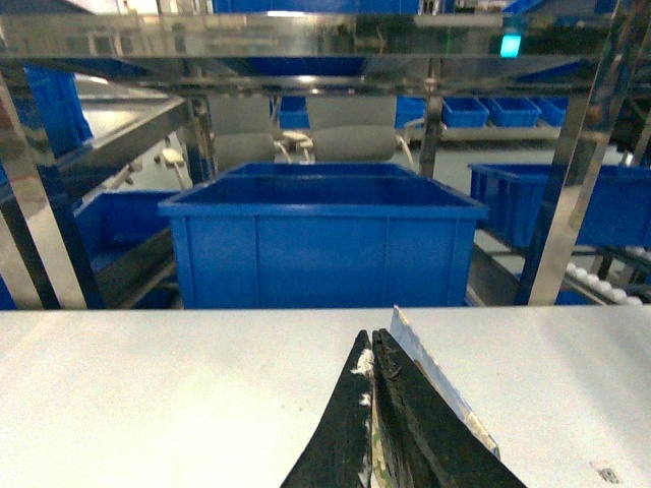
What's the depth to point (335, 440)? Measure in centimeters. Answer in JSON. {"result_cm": 6.5}
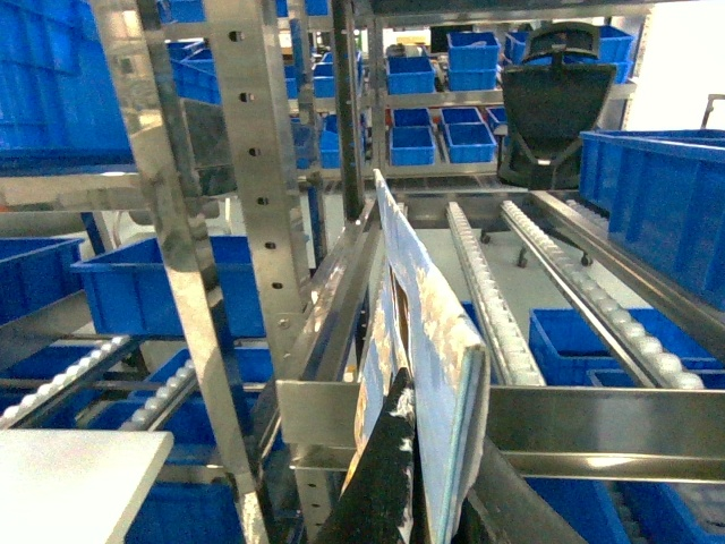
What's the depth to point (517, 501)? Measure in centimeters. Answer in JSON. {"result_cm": 6.3}
